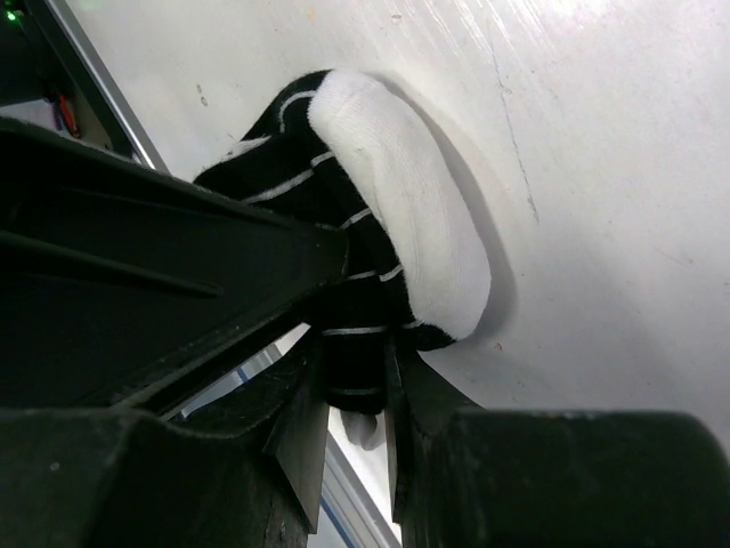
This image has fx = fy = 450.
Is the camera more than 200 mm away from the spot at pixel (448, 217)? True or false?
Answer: false
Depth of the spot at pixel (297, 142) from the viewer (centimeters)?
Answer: 11.8 cm
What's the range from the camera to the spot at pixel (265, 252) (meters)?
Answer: 0.110 m
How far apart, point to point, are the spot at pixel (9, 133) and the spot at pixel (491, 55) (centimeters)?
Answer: 9.3 cm
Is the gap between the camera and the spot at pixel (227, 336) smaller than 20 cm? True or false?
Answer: true
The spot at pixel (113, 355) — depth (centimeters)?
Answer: 9.0 cm
